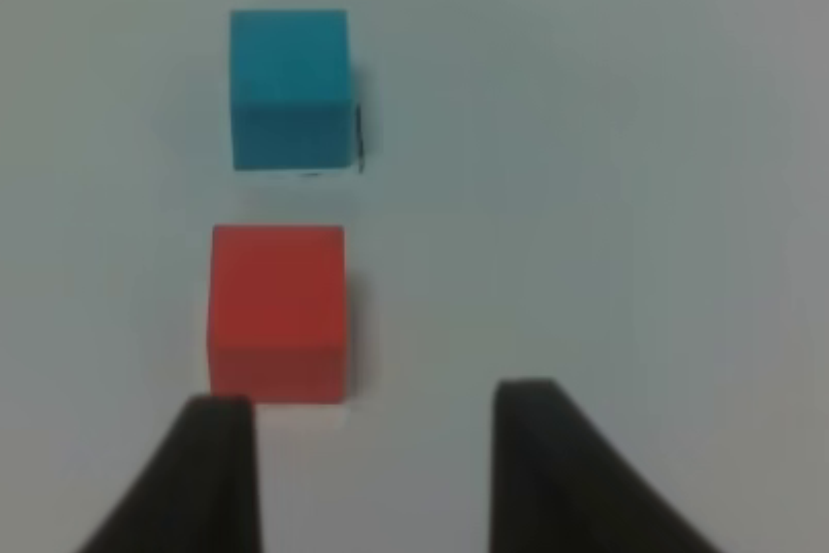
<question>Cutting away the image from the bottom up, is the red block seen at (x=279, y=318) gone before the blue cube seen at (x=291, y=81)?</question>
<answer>yes</answer>
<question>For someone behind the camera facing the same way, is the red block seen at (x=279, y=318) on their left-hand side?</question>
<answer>yes</answer>
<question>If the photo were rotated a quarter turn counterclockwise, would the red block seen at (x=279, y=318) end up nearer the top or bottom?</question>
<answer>bottom</answer>
